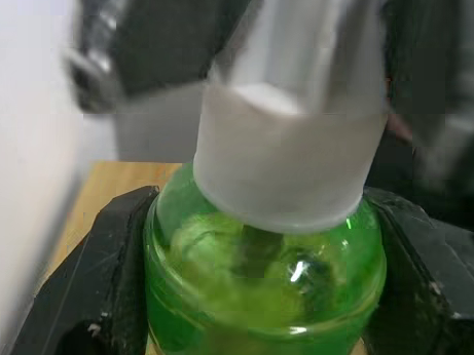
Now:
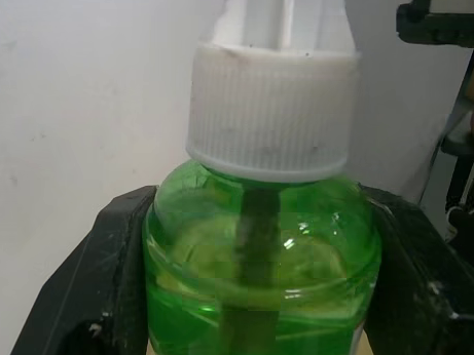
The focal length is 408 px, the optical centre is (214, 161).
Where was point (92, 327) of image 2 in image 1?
on the gripper
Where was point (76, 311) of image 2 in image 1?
on the gripper
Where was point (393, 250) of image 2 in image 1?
on the gripper
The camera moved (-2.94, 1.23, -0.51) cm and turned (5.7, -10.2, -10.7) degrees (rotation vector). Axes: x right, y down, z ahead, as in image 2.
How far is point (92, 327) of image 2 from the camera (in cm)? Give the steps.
Match in image 1: it moves with the camera, so can't triangulate
Depth ≈ 5.8 cm
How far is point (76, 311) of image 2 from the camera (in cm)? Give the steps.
Match in image 1: it moves with the camera, so can't triangulate
Depth ≈ 5.9 cm
